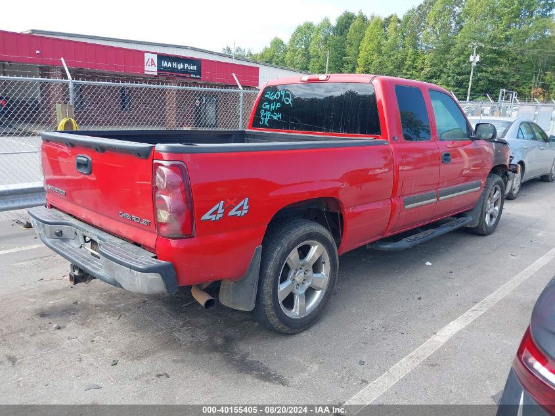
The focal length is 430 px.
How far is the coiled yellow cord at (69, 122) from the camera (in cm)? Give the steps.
Endpoints: (57, 127), (78, 127)
Real span ~ 33.4 cm
Span in the image = 78 - 57 = 21 px
Distance = focal length * real span / span in the image = 430 * 33.4 / 21 = 683.9 cm
